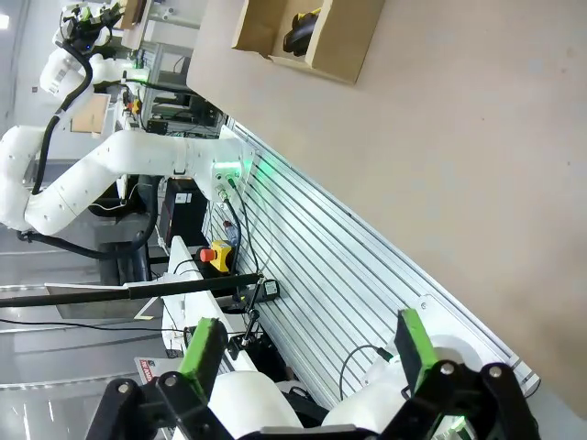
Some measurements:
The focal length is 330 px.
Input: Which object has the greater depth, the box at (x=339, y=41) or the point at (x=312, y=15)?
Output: the point at (x=312, y=15)
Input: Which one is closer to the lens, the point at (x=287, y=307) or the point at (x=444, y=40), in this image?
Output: the point at (x=444, y=40)
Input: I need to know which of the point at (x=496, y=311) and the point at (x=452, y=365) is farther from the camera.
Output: the point at (x=496, y=311)
